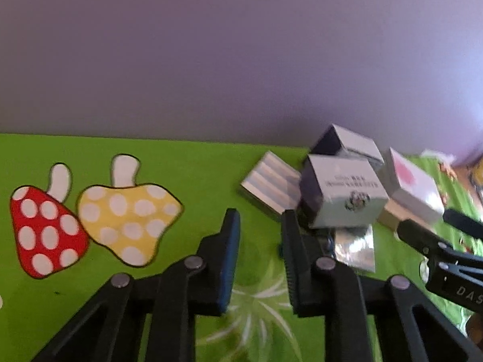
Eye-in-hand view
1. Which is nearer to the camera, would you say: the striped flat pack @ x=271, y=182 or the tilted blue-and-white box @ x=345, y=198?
the tilted blue-and-white box
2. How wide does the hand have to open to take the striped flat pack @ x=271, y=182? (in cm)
4.2 cm
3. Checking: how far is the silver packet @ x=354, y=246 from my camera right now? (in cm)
16.7 cm
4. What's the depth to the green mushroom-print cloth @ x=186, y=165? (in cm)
16.3 cm
